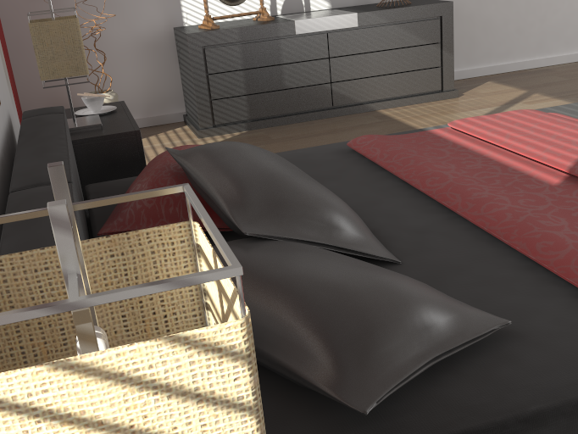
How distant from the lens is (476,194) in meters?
2.06

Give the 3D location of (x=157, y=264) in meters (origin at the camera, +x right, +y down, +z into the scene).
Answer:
(-0.10, 0.04, 0.58)

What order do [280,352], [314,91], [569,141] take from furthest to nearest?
[314,91] → [569,141] → [280,352]

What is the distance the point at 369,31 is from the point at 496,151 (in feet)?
7.81

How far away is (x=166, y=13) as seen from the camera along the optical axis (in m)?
4.85

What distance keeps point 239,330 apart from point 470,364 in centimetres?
100

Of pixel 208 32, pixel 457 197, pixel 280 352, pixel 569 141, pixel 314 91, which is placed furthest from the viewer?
pixel 314 91

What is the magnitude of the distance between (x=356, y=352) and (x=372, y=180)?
48.8 inches

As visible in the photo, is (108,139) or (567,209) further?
(108,139)

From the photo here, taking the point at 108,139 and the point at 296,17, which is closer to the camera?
the point at 108,139

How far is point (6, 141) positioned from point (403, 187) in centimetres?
125

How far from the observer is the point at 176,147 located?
2.43 metres

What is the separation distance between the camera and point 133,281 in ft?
1.89

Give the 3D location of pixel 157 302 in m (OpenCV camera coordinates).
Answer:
(-0.10, 0.07, 0.59)

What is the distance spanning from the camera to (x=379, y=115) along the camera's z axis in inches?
184

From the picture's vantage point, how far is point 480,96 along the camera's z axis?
494cm

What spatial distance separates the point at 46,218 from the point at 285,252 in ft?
1.56

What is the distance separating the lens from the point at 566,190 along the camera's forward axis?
6.76ft

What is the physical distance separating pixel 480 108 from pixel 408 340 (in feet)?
11.8

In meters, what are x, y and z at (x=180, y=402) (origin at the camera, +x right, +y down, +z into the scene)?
(-0.06, 0.10, 0.42)

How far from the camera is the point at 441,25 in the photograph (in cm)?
482

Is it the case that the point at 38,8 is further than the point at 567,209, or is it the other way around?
the point at 38,8

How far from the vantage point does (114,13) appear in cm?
476
